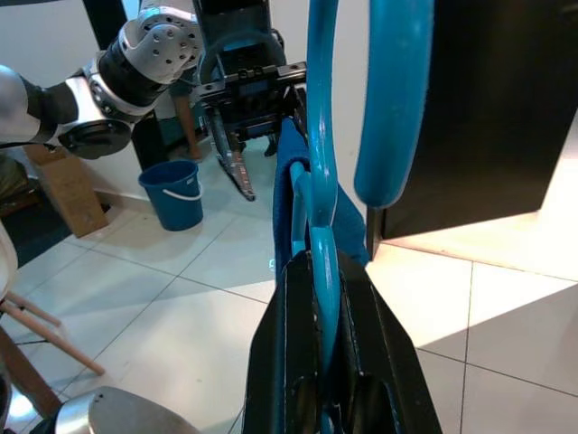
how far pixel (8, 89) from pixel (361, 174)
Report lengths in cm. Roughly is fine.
About 35 cm.
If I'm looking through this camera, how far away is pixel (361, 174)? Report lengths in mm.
About 72 mm.
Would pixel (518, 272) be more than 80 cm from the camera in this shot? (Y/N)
Y.
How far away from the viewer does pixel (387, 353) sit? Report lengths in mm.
About 67 mm.
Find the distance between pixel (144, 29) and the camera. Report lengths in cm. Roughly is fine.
About 31 cm.
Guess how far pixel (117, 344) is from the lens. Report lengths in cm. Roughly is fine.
About 110 cm.
